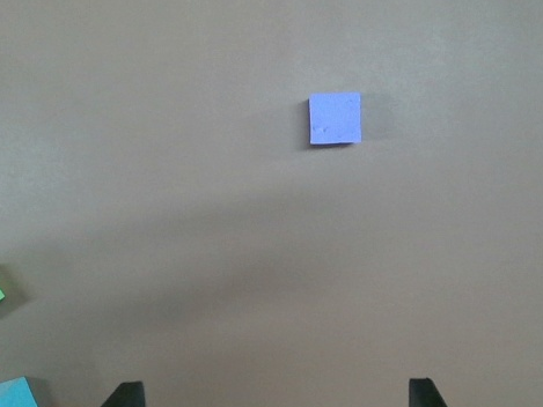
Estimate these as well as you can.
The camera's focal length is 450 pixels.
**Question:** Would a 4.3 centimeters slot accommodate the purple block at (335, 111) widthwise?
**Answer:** no

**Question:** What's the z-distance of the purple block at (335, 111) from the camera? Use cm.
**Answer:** 52.8 centimeters

